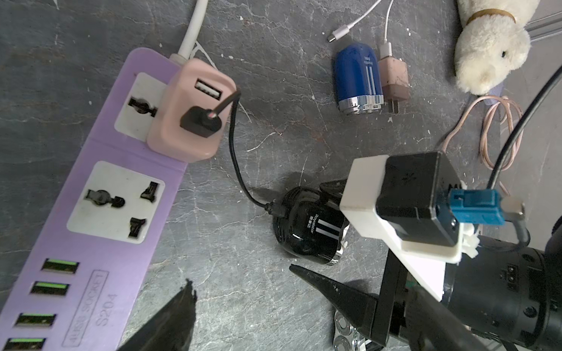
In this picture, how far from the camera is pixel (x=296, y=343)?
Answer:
24.1 centimeters
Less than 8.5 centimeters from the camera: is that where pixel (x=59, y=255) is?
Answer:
no
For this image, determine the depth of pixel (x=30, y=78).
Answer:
14.3 centimeters
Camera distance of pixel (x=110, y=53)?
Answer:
16.1 centimeters
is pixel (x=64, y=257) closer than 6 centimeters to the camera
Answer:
no
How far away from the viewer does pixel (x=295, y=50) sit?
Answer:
23.9 centimeters
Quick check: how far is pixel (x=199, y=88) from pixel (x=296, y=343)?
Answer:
22.7 centimeters
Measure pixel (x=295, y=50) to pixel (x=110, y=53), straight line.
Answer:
14.9 centimeters
